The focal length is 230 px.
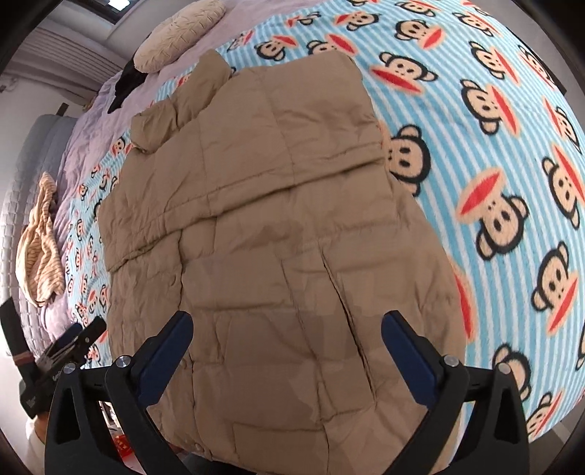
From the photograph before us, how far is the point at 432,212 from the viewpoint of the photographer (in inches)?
6.68

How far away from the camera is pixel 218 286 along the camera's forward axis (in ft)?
0.713

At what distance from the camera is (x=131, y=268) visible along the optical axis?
317mm

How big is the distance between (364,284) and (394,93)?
21.6 cm

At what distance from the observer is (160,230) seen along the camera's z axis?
27.2 cm

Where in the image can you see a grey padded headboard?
(22, 175)

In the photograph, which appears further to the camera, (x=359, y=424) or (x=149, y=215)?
(x=149, y=215)

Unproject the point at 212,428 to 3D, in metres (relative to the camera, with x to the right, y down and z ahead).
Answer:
(-0.083, 0.203, 0.186)

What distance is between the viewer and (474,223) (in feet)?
0.482

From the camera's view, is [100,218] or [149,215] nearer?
[149,215]

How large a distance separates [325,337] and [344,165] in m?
0.143

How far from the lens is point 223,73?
0.827 ft

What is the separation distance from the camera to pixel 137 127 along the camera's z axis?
0.306 meters

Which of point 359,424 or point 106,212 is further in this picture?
point 106,212

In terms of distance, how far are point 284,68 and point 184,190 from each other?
0.194m

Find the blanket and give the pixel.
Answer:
[494, 146]

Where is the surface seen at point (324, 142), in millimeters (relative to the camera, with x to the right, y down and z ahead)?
(36, -99, 189)

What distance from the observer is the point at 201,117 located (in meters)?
0.249

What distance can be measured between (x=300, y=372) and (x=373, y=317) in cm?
7.5
